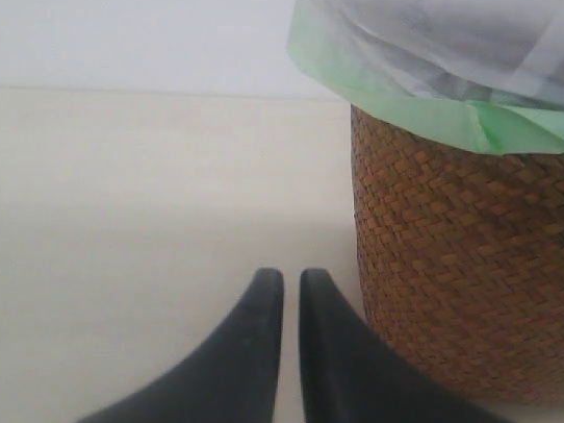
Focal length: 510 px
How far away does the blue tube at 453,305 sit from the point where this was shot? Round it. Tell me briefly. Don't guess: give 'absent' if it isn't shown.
absent
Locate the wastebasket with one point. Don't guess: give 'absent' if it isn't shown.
488,273
